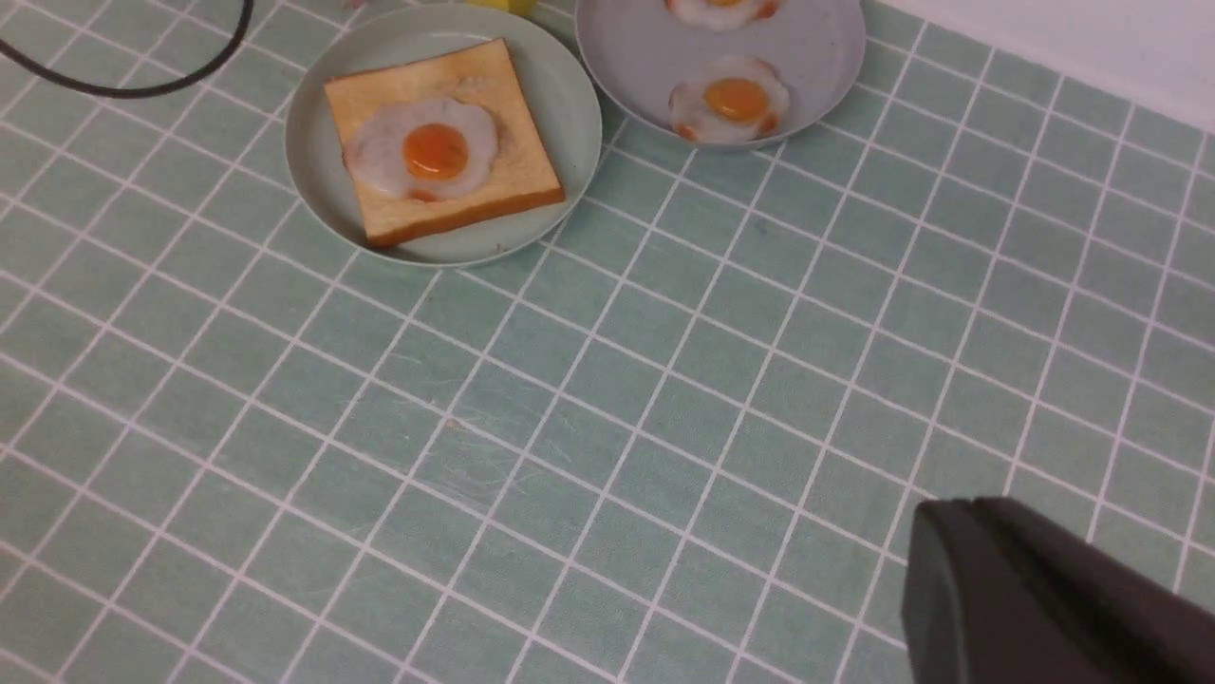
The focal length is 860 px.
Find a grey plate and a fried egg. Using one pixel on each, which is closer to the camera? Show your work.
Grey plate: at (411, 34), depth ≈ 57.2 cm
Fried egg: at (420, 153), depth ≈ 50.7 cm
Compare the depths: 50.7 < 57.2
Closer to the camera: fried egg
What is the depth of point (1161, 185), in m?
0.55
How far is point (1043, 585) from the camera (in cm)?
9.0
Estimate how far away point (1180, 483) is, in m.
0.48
